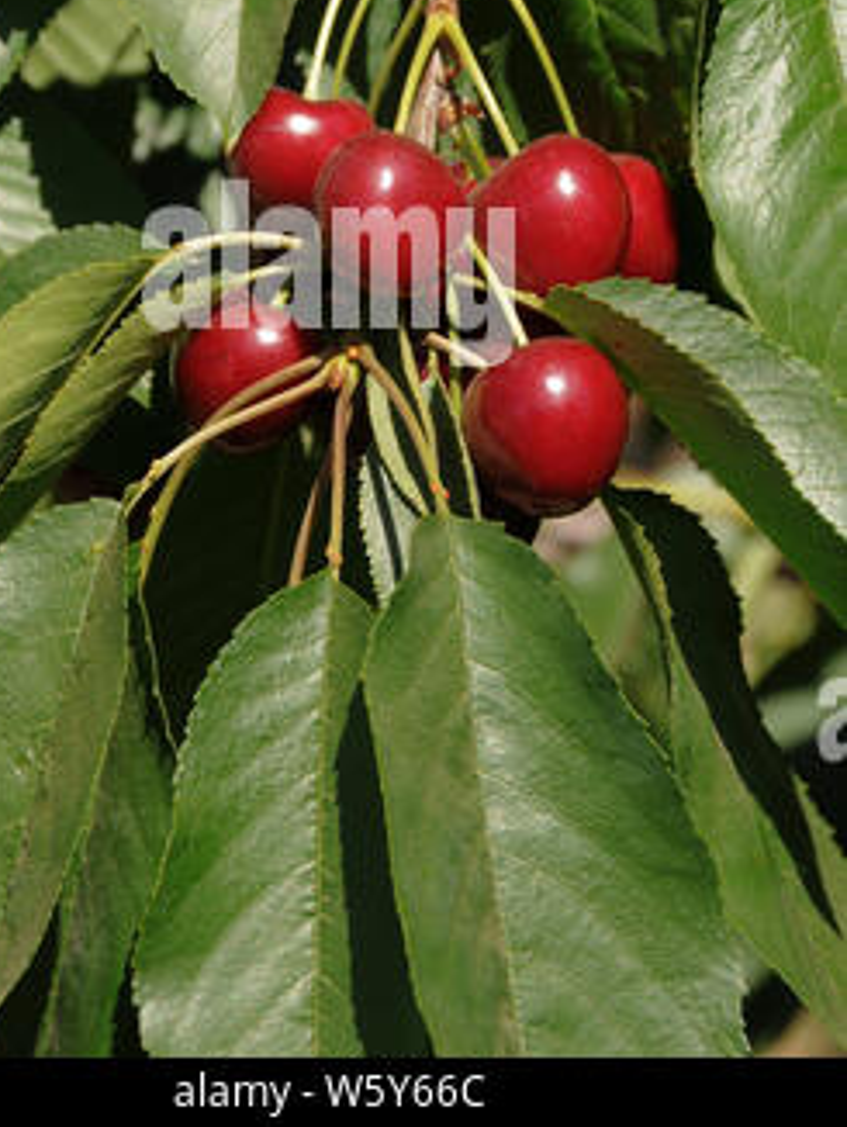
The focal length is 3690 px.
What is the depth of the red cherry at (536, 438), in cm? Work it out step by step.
Edges: (547, 336), (545, 517)
True span: about 2.7 cm
Apparent span = sqrt((547 - 545)^2 + (517 - 336)^2) = 181 px
Distance = focal length * true span / apparent span = 3690 * 2.7 / 181 = 55.0 cm
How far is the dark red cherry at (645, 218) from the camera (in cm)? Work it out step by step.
Edges: (642, 156), (652, 283)
True span: about 2.0 cm
Apparent span = sqrt((652 - 642)^2 + (283 - 156)^2) = 127 px
Distance = focal length * true span / apparent span = 3690 * 2.0 / 127 = 58.1 cm
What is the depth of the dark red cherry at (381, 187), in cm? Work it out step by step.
Edges: (408, 137), (364, 288)
True span: about 2.4 cm
Apparent span = sqrt((408 - 364)^2 + (288 - 137)^2) = 157 px
Distance = focal length * true span / apparent span = 3690 * 2.4 / 157 = 56.4 cm
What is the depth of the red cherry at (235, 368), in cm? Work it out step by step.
Edges: (242, 299), (242, 445)
True span: about 2.3 cm
Apparent span = 445 - 299 = 146 px
Distance = focal length * true span / apparent span = 3690 * 2.3 / 146 = 58.1 cm
